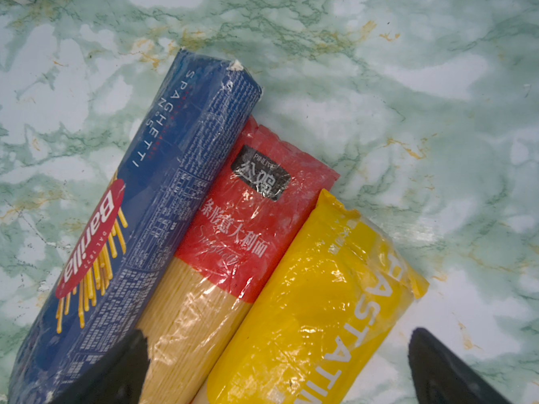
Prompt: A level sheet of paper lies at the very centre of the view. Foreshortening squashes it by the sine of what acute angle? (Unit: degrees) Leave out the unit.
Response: 78

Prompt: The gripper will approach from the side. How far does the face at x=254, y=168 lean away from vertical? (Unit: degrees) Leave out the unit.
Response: 83

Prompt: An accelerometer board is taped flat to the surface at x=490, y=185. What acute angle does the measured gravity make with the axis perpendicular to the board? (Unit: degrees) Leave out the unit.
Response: 0

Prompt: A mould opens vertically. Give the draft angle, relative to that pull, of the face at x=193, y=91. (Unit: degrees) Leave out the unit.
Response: 74

